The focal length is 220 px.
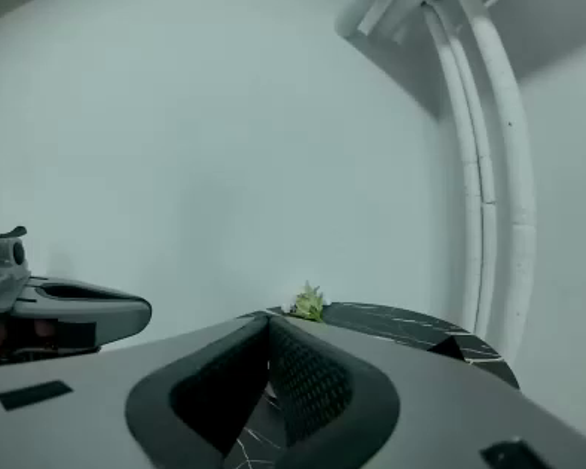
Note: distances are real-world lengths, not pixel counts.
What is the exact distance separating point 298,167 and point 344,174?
0.651ft

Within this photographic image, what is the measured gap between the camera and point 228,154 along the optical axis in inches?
31.10

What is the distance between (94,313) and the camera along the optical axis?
11.1cm

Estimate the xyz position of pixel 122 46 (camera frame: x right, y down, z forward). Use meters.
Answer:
(-0.746, -0.824, 0.630)

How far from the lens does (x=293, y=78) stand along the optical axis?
83.0 centimetres

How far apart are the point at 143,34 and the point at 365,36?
1087 mm

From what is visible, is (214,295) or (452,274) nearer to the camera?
(214,295)

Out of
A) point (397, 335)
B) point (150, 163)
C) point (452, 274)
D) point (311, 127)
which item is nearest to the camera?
point (397, 335)

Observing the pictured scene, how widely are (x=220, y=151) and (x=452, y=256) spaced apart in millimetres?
1151

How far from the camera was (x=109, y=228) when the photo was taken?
70.0 cm

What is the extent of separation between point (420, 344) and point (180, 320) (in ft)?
2.64

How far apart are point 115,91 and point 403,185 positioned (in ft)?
4.35

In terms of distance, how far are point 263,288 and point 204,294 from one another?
0.744ft

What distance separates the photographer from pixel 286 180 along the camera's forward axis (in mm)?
848

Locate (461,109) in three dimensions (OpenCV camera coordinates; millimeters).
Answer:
(632, -439, 655)

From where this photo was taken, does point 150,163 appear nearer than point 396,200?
Yes

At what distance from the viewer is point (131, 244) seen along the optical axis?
0.73 m

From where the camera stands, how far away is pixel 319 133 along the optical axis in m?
0.87

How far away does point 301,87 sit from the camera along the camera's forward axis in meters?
0.84

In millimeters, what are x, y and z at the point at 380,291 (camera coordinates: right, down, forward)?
(382, 250, 960)

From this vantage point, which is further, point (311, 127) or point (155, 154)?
point (311, 127)

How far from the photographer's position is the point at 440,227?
101.8 centimetres

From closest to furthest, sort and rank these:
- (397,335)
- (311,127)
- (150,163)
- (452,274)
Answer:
(397,335) → (150,163) → (311,127) → (452,274)
